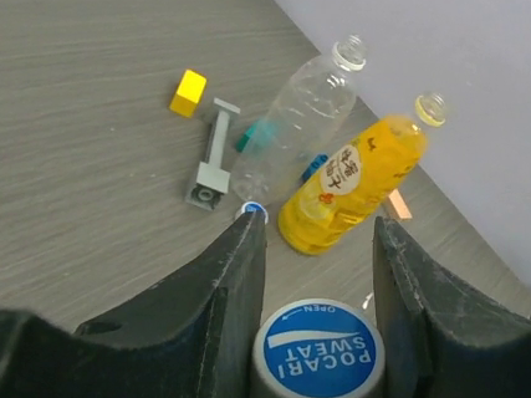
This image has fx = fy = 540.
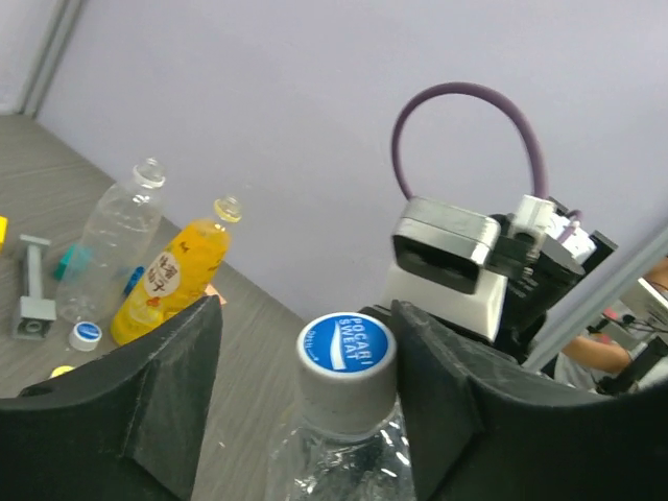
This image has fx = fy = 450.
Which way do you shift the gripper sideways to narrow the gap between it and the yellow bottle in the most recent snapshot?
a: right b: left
b
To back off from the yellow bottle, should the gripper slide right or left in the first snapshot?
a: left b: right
a
